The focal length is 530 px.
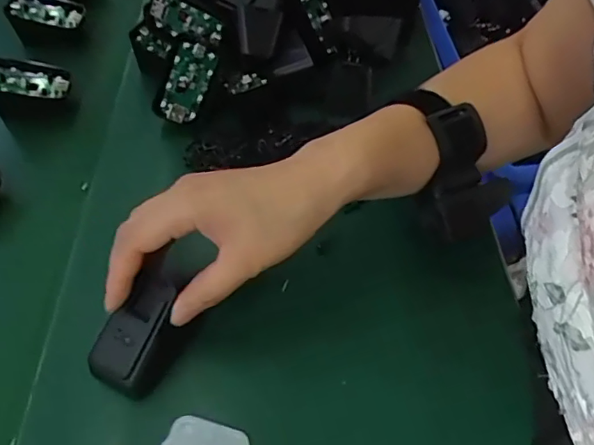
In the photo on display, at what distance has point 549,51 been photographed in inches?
13.19

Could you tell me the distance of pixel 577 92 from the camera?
352mm

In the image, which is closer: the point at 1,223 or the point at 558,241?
the point at 558,241

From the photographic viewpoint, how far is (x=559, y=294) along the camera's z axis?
209mm

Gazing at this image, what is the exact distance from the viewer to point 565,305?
206mm

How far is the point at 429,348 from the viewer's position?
13.09 inches

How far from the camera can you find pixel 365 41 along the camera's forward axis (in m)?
0.463

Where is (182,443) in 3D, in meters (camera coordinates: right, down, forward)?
(-0.061, 0.119, 0.285)

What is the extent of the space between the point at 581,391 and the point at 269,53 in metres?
0.343

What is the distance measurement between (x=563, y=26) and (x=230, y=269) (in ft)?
0.821

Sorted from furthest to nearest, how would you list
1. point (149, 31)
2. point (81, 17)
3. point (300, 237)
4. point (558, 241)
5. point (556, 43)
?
1. point (81, 17)
2. point (149, 31)
3. point (556, 43)
4. point (300, 237)
5. point (558, 241)

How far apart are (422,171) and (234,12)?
23.5 centimetres

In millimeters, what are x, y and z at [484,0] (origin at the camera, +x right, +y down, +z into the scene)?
(282, -335, 800)

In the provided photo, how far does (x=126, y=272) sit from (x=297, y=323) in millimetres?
115

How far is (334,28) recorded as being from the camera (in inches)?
17.80

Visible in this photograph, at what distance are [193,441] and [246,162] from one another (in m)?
0.219

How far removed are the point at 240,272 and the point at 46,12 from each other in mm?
374

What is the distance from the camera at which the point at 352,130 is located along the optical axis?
31.6cm

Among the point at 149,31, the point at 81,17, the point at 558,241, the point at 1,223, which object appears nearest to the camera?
the point at 558,241

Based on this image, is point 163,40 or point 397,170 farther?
point 163,40

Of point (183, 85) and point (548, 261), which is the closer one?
point (548, 261)

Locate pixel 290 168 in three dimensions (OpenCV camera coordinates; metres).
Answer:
(-0.004, -0.030, 0.298)

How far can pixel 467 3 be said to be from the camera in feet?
2.698
